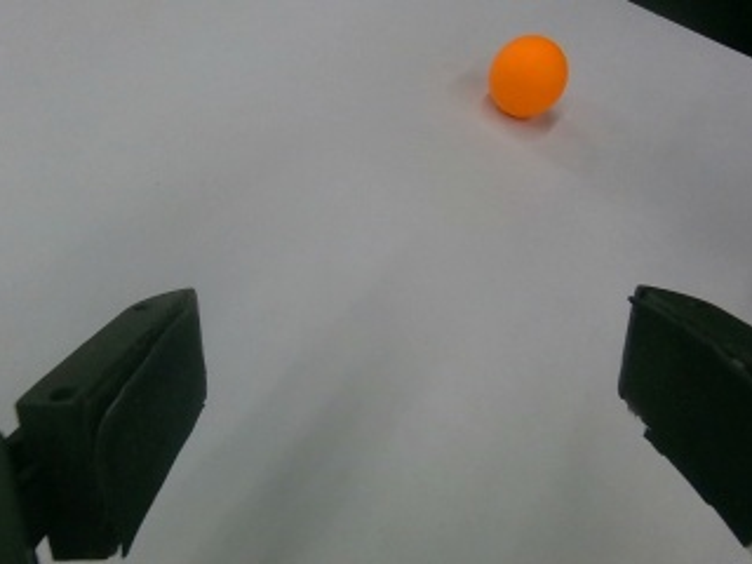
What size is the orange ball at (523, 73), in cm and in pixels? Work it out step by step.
True size ≈ 4.0 cm
Opposite edges: (499, 49), (554, 104)
Size in the image = √((554 - 499)² + (104 - 49)²) = 78 px
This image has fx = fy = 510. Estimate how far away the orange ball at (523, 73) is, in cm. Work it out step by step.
Distance = focal length · true size / size in the image = 510 · 4.0 / 78 = 26.2 cm
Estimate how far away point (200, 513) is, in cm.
14.7
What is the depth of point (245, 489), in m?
0.152
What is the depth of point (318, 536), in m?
0.148
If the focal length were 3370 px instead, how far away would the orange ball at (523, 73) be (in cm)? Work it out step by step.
Distance = focal length · true size / size in the image = 3370 · 4.0 / 78 = 172.8 cm
